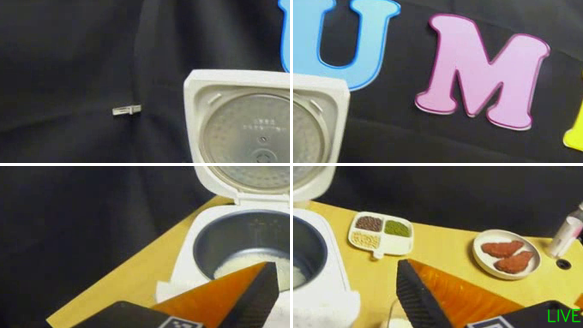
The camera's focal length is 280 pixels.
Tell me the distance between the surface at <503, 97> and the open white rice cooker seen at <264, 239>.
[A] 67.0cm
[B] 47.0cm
[A]
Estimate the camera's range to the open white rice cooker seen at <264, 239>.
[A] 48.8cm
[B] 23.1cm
[A]
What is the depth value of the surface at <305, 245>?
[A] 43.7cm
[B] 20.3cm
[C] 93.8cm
[A]
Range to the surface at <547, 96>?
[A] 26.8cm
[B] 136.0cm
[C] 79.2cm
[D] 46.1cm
[D]
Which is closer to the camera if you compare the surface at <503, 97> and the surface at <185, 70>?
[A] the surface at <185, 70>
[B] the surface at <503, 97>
[B]
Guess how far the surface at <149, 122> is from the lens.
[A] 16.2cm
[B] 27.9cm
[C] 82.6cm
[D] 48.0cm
[C]
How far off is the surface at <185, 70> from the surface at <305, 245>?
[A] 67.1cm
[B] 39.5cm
[A]
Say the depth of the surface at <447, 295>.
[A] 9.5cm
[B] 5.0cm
[A]
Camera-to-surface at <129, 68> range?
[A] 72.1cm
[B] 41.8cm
[A]
